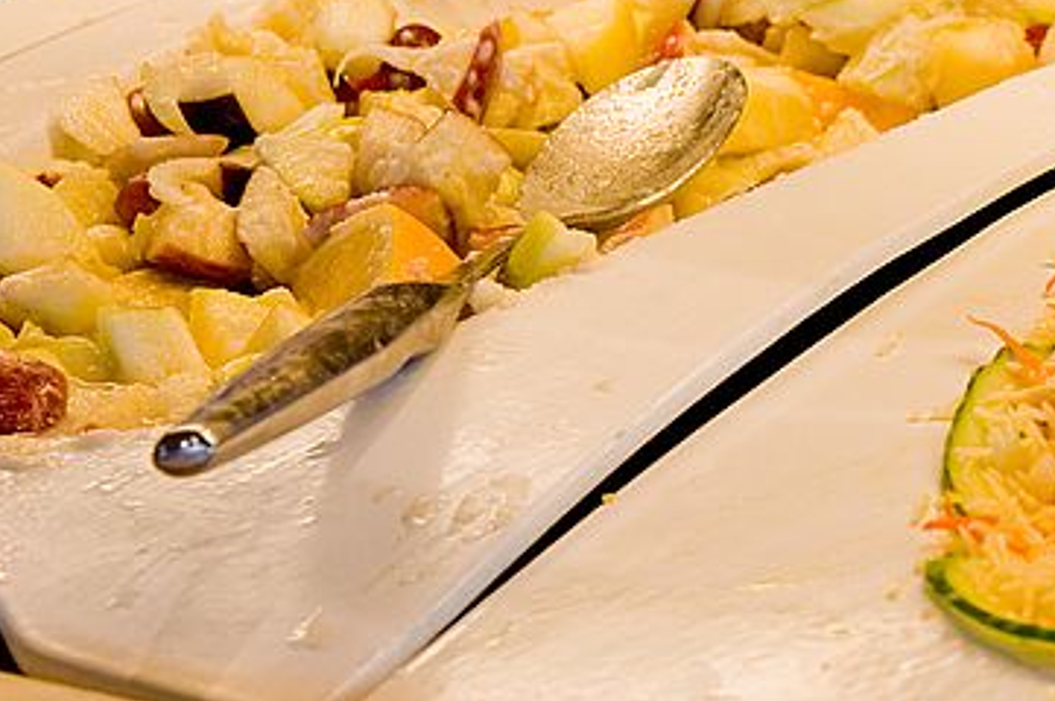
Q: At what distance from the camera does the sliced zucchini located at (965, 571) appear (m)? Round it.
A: 0.86
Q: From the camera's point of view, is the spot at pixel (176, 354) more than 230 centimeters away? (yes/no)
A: No.
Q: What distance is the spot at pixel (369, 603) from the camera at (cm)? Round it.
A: 90
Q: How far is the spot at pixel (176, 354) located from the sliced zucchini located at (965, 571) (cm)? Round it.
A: 27
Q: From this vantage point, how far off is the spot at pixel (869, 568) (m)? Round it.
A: 0.88
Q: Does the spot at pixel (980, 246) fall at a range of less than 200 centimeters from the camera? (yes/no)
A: Yes.
